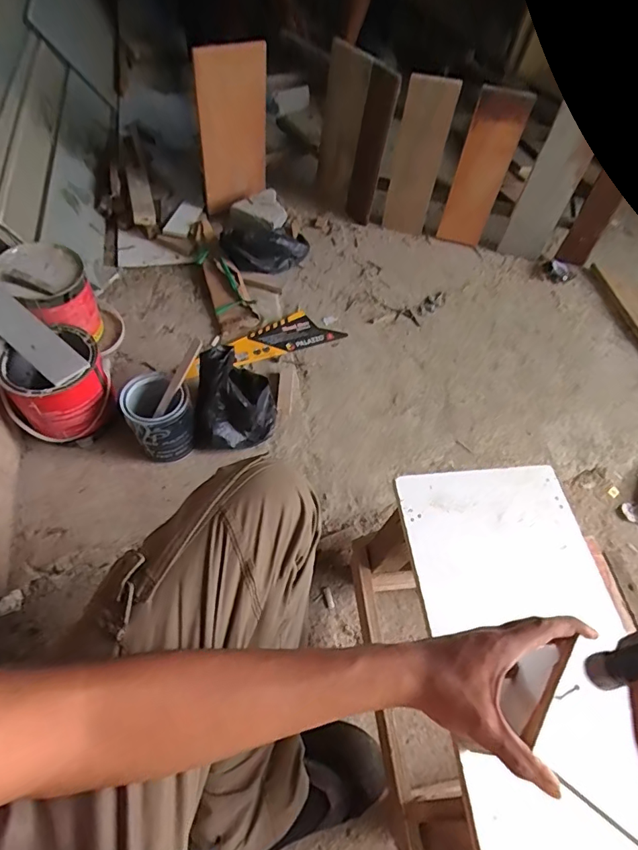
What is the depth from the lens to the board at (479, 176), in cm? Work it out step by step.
Edge pixels: (512, 89), (450, 242)
Real span across the view ≈ 40.1 cm
Apparent span = sqrt((512 - 450)^2 + (242 - 89)^2) = 165 px
Focal length ≈ 460 px
Distance from the camera = focal length * real span / apparent span = 460 * 40.1 / 165 = 111.8 cm
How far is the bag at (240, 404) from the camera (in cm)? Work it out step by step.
Edge pixels: (232, 346), (232, 450)
Real span across the view ≈ 18.8 cm
Apparent span = 450 - 346 = 104 px
Distance from the camera = focal length * real span / apparent span = 460 * 18.8 / 104 = 83.2 cm
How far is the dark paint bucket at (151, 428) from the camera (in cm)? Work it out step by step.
Edge pixels: (155, 371), (155, 462)
Real span across the view ≈ 15.7 cm
Apparent span = 462 - 371 = 91 px
Distance from the camera = focal length * real span / apparent span = 460 * 15.7 / 91 = 79.4 cm
